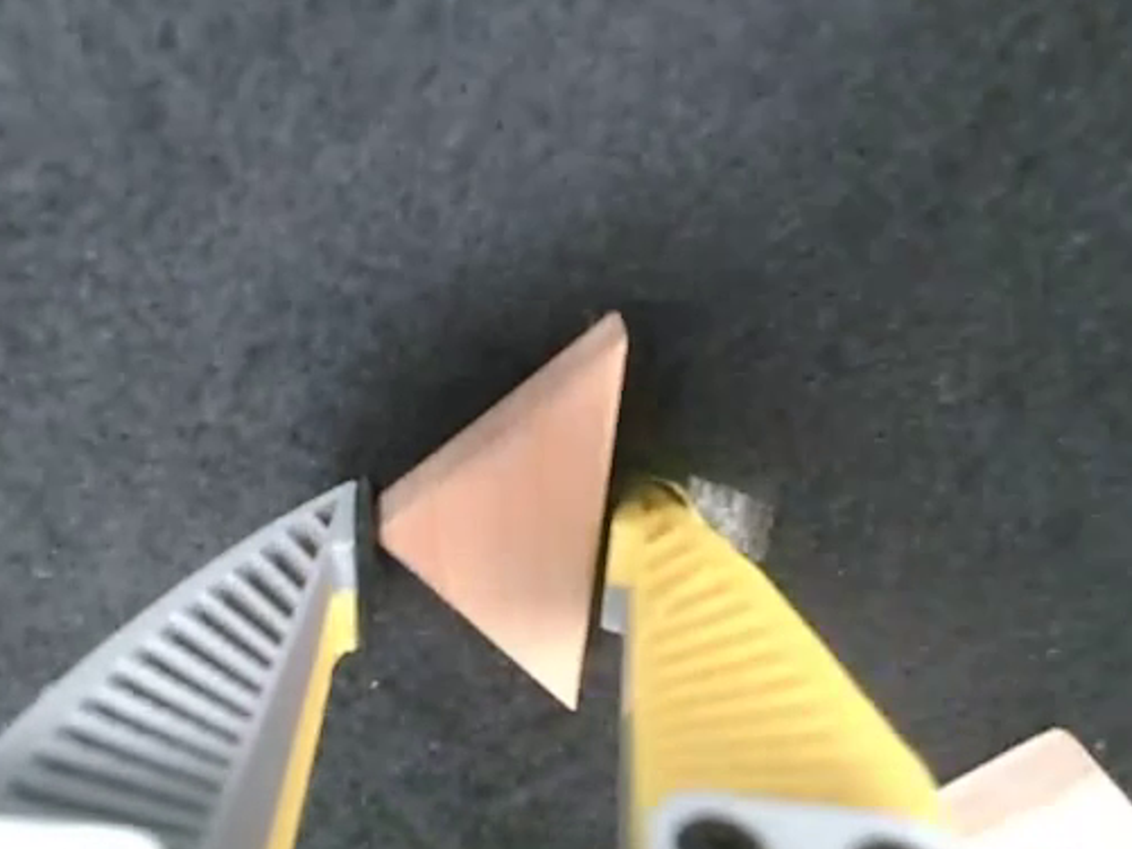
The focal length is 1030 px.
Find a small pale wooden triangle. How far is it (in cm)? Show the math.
Position in the image: (532, 443)
Endpoints: (398, 480), (604, 512)
Apparent size = √((604 - 398)² + (512 - 480)²) = 208 px
Real size ≈ 2.2 cm
Distance from the camera = focal length × real size / apparent size = 1030 × 2.2 / 208 = 10.9 cm
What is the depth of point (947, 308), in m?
0.10
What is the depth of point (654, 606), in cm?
10.1
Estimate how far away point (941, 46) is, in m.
0.09
